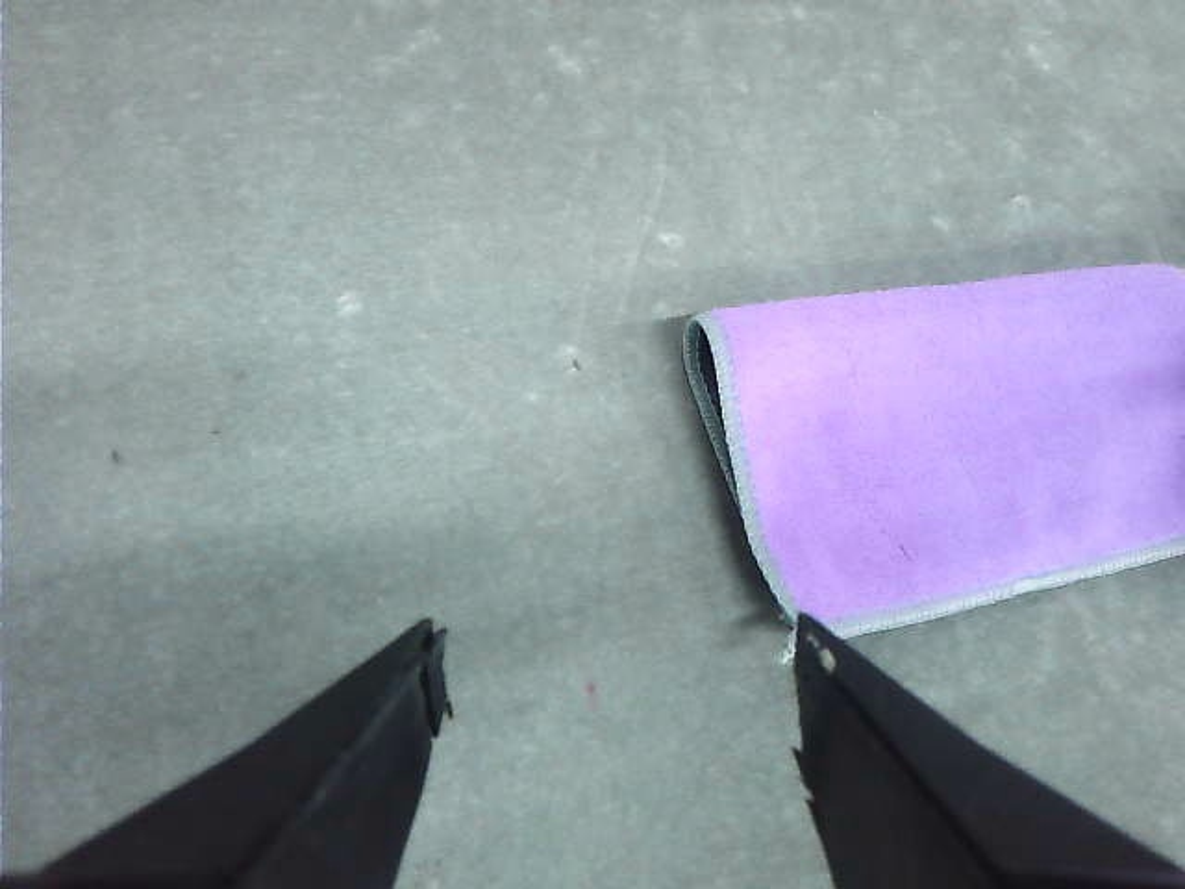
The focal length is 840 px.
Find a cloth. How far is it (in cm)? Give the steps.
Pixel: (935, 452)
Opposite edges: (931, 287), (965, 605)
Span in pixels = √((965 - 931)² + (605 - 287)²) = 320 px
Actual span ≈ 12.7 cm
Depth = focal length · actual span / span in pixels = 840 · 12.7 / 320 = 33.3 cm
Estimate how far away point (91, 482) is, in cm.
25.2
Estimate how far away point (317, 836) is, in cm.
8.4
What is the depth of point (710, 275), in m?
0.33
